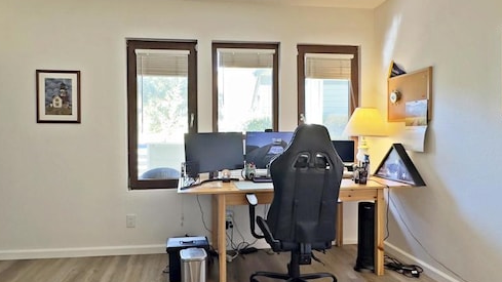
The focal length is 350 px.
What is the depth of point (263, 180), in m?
3.100
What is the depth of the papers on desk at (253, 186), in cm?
288.0
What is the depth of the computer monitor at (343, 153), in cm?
343.6
